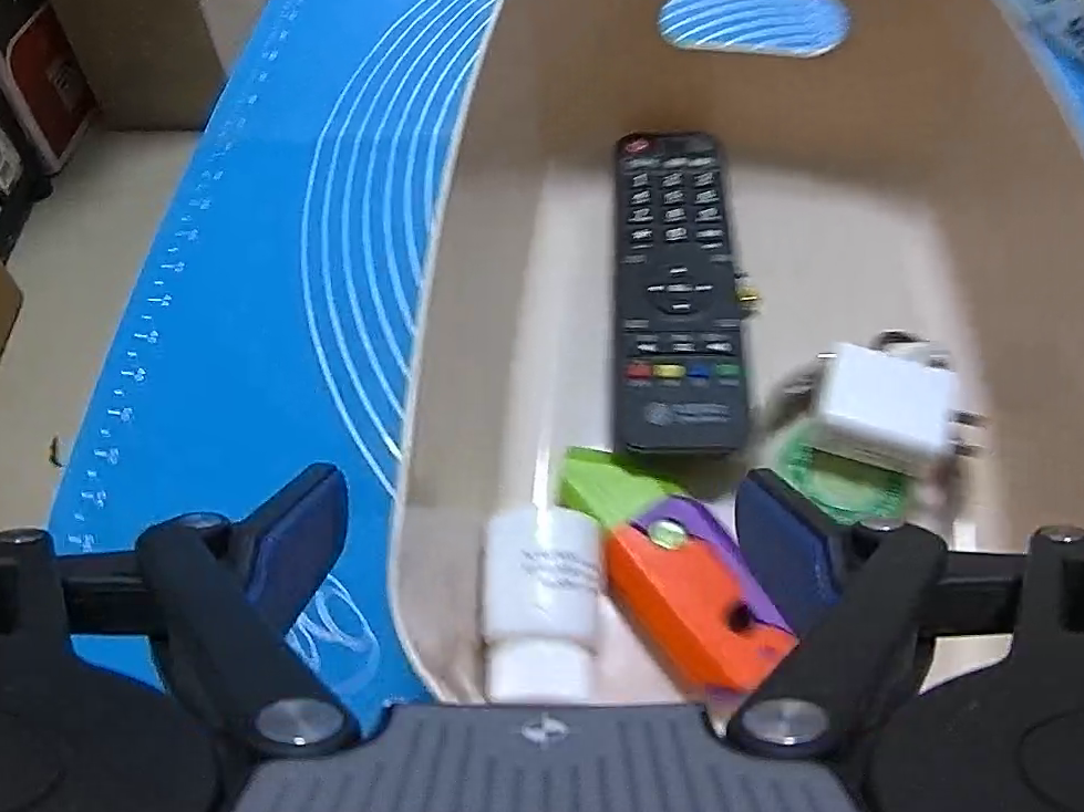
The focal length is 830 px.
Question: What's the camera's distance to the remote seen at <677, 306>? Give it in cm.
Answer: 31.0 centimeters

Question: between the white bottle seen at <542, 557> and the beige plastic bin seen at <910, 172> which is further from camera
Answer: The beige plastic bin

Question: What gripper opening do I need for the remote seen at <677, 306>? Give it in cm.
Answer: 4.7 centimeters

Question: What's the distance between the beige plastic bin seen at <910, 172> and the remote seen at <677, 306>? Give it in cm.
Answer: 14.6 centimeters

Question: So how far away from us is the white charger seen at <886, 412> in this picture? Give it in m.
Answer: 0.258 meters

